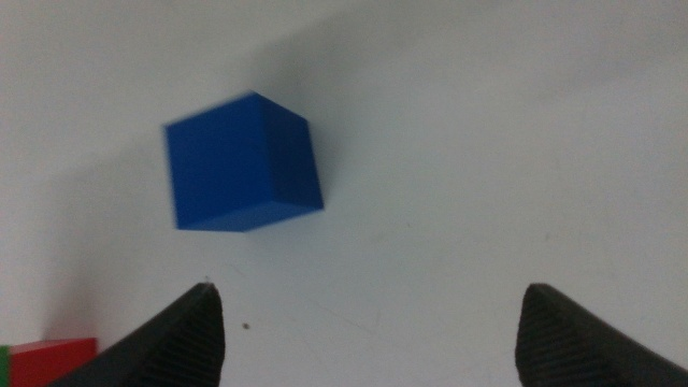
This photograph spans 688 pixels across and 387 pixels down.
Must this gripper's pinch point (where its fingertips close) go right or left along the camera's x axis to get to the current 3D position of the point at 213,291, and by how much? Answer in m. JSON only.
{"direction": "left", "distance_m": 0.036}

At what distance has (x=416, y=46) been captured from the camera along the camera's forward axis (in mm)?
234

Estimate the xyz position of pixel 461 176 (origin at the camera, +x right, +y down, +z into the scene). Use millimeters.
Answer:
(56, -9, 218)

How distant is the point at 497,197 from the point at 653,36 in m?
0.088

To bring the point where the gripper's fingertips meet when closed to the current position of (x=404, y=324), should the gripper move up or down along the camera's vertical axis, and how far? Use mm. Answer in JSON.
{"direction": "down", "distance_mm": 26}

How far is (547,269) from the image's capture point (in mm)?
199

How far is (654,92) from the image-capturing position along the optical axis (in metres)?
0.192

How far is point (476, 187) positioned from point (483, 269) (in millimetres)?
36

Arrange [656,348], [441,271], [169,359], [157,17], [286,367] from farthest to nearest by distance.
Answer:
[157,17]
[286,367]
[441,271]
[656,348]
[169,359]

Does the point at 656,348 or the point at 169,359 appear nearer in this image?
the point at 169,359

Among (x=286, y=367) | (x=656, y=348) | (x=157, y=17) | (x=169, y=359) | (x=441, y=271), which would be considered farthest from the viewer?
(x=157, y=17)

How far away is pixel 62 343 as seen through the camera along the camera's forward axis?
26.4cm

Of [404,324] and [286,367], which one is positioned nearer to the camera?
[404,324]

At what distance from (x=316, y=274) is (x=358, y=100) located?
0.292 feet

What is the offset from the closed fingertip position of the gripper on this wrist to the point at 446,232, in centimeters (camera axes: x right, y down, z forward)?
(4.2, -1.6, 9.8)

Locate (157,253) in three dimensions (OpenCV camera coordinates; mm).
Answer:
(-103, 33, 281)

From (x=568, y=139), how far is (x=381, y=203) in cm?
8.5

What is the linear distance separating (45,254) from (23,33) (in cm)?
16.9

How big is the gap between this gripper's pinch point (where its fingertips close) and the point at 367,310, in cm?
11.1

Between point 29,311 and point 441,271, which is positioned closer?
point 441,271

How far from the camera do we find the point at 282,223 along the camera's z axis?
0.251 metres

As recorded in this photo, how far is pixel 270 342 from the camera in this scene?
24.5 cm

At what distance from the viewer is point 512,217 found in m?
0.207

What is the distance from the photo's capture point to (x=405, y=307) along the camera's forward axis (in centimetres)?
22.0

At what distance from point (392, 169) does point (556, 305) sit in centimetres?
13.5

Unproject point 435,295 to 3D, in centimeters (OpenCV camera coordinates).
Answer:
(4.4, 4.4, 21.6)

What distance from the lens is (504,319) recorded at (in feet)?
0.667
